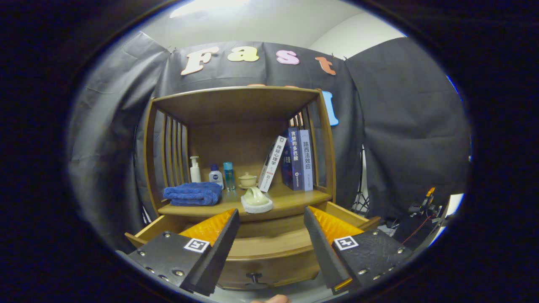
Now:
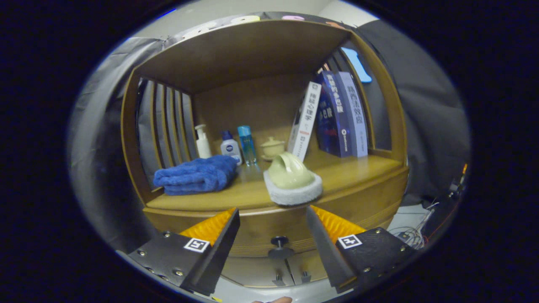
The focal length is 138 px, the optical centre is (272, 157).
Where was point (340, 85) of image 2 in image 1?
[299, 140]
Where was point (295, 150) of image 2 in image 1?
[263, 184]
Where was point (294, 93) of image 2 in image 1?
[269, 138]
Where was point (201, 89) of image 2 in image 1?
[196, 124]
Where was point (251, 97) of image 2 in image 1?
[235, 137]
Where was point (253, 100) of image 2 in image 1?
[236, 140]
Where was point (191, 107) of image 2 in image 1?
[187, 137]
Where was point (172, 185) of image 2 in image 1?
[180, 199]
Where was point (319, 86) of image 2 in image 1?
[285, 139]
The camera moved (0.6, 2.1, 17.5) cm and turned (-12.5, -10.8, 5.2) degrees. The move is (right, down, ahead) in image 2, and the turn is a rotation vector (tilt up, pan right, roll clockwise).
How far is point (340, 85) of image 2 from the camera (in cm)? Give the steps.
Match in image 1: (299, 140)
Lens distortion: too large to triangulate
Estimated depth ≈ 27.0 cm
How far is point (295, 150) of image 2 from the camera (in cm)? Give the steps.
Match in image 1: (263, 184)
Lens distortion: small
Corrected for the turn = (263, 184) rotated by (12.5, 10.8, -5.2) degrees = (290, 153)
Parallax in x = 290 - 295 = -5 px, too small to triangulate
Estimated depth ≈ 35.1 cm
